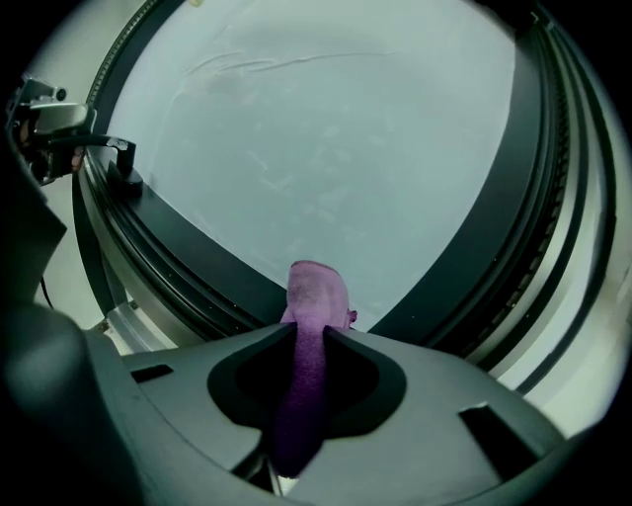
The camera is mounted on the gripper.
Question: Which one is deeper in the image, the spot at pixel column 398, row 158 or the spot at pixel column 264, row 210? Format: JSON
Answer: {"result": "spot at pixel column 264, row 210"}

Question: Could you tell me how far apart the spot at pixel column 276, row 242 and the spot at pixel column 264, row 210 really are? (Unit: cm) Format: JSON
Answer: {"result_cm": 3.3}

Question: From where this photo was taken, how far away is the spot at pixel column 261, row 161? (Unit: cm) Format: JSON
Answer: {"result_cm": 12.0}

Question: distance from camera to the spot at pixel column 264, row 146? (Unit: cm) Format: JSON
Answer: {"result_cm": 11.6}

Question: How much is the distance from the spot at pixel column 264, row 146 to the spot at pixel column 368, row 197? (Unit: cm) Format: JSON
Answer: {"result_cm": 10.5}

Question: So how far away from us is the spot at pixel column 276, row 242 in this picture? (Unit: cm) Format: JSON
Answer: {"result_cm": 14.4}

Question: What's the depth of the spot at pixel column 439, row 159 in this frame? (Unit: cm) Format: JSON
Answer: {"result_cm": 9.8}

